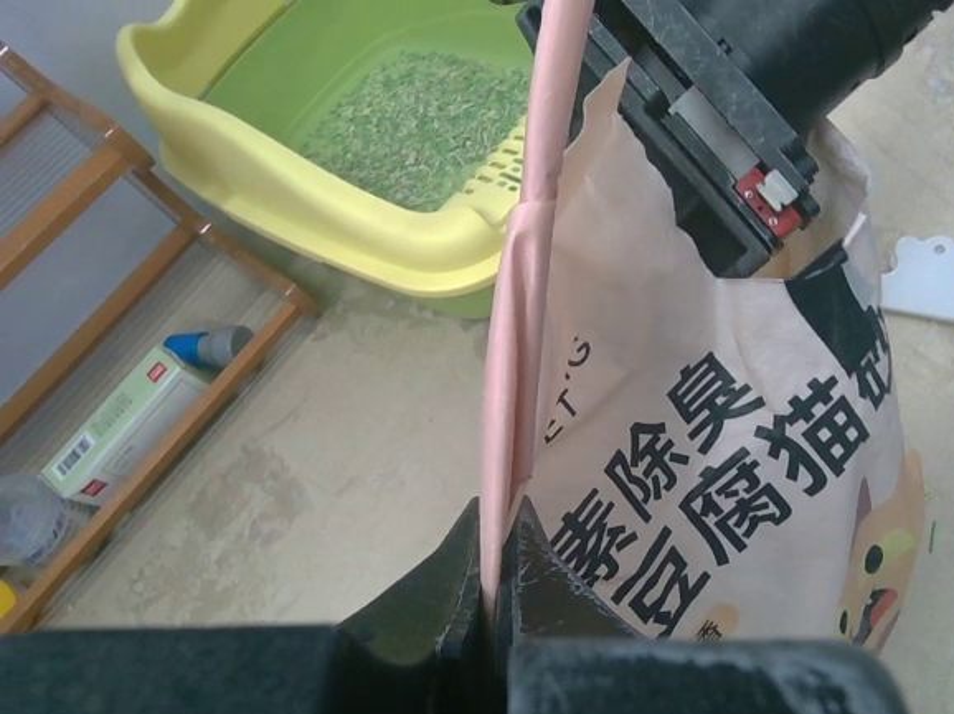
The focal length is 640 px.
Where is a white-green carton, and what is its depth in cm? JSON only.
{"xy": [159, 391], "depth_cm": 42.8}
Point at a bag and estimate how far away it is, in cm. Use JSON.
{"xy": [695, 427], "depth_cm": 17.7}
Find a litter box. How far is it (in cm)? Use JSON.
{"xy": [233, 78], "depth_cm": 53.0}
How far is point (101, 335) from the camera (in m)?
0.534
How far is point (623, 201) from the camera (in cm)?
16.1
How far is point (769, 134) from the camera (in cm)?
16.4
